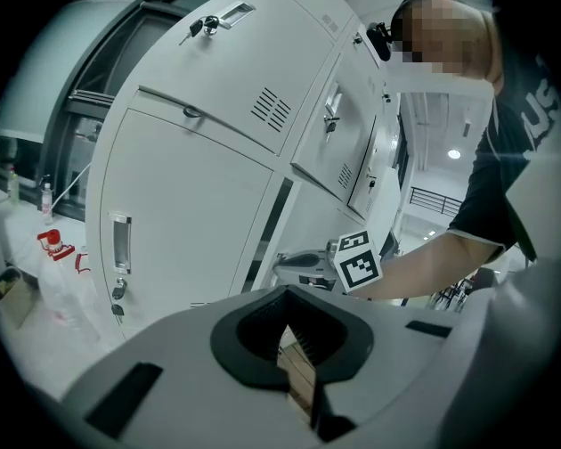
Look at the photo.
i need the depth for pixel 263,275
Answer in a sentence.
Along the camera's viewing axis, pixel 263,275 is 27.6 centimeters out.
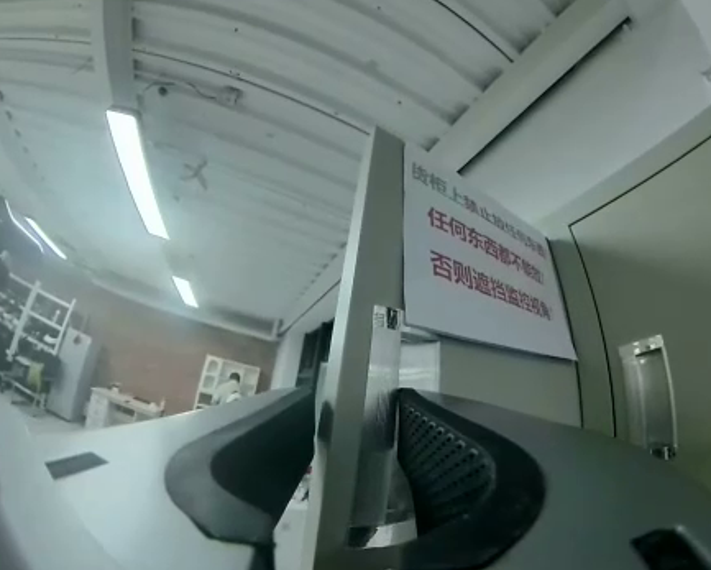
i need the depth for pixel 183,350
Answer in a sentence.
Along the camera's viewing axis, pixel 183,350 is 411.8 centimeters out.
